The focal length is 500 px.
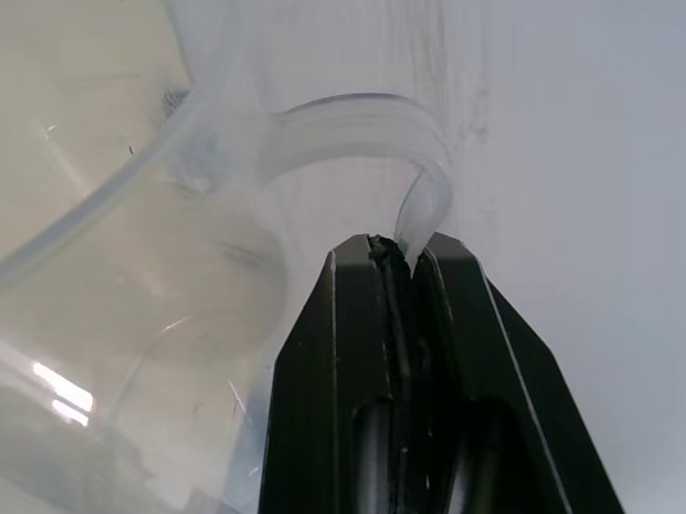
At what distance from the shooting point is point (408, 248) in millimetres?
80

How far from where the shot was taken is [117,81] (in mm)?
126

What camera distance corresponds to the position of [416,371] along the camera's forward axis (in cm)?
6.3

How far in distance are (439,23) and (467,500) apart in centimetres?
49.1

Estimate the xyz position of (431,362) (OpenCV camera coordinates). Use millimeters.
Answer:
(11, 13, 64)

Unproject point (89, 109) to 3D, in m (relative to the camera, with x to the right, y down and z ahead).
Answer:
(-0.067, -0.039, 0.128)

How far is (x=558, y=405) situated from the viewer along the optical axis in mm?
58

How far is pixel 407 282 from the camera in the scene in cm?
7.3

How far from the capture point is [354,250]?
0.075 metres

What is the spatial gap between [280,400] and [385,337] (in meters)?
0.015

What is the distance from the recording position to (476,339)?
2.42 inches

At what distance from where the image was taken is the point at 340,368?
6.0 cm

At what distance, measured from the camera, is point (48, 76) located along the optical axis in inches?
4.98

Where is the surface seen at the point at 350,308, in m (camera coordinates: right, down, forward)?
(0.001, 0.007, 0.066)

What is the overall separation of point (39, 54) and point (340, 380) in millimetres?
122

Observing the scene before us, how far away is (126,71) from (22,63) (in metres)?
0.027
